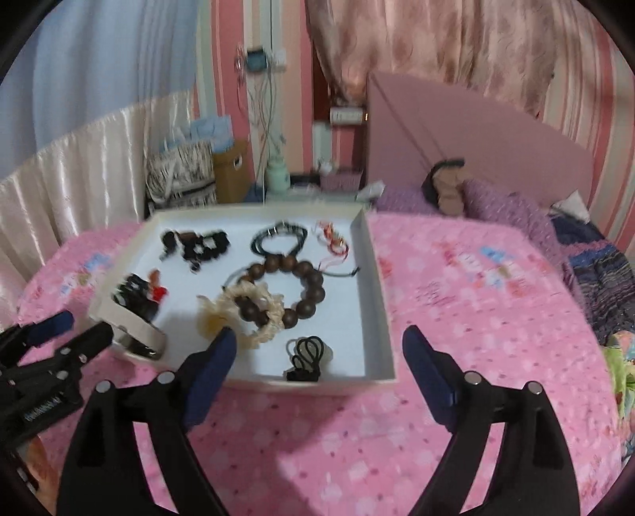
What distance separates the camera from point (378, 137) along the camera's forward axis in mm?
900

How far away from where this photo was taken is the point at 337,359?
0.202 m

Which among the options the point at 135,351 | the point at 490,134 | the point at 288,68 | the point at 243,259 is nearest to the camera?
the point at 135,351

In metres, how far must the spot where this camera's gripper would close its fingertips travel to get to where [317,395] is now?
0.087

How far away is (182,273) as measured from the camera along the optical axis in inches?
10.89

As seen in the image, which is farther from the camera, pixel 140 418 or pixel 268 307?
pixel 268 307

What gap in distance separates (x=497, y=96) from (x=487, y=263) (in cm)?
125.9

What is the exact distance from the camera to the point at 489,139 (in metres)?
0.875

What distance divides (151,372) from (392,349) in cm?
22.3

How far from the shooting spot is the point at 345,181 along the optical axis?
1.044 meters

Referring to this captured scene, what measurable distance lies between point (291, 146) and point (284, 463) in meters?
1.148

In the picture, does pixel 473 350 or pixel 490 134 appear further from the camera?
pixel 490 134

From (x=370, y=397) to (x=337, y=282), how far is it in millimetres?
131

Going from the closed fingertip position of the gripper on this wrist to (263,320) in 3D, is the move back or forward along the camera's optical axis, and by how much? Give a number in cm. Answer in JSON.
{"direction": "forward", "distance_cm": 7.9}

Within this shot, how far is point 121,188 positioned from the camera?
504 mm

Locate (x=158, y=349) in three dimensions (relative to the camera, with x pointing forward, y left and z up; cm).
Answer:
(18.9, 15.5, -8.6)

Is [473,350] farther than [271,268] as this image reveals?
No

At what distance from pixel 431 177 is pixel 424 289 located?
911 millimetres

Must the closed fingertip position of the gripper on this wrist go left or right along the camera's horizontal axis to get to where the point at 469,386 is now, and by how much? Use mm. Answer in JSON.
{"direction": "right", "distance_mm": 50}

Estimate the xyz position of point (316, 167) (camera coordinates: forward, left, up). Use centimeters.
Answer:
(112.5, 0.7, 45.0)

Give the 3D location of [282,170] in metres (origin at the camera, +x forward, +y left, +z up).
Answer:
(1.052, 0.160, 0.410)

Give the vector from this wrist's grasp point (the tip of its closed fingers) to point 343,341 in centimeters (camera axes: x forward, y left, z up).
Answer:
(8.5, -2.2, -3.8)

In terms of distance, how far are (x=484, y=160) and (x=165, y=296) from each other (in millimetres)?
1331

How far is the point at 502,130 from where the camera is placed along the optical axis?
84.7cm

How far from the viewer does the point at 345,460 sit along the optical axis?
136 mm

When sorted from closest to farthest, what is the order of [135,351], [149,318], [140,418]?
[140,418] → [135,351] → [149,318]

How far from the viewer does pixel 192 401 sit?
0.204 feet
